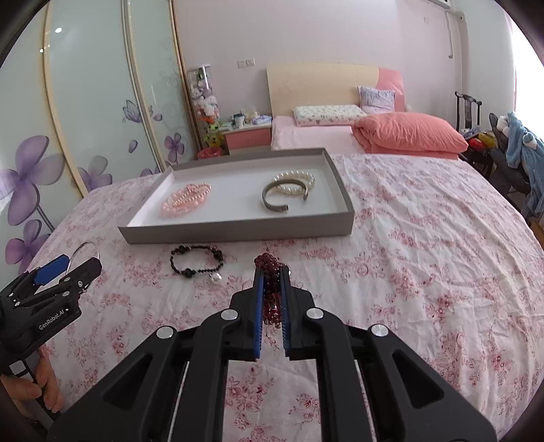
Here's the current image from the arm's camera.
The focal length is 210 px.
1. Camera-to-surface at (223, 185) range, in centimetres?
Approximately 36.2 centimetres.
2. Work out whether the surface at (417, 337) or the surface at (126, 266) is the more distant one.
The surface at (126, 266).
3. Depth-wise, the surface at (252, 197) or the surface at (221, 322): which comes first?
The surface at (221, 322).
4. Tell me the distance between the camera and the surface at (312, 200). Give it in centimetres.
Approximately 29.4 centimetres.
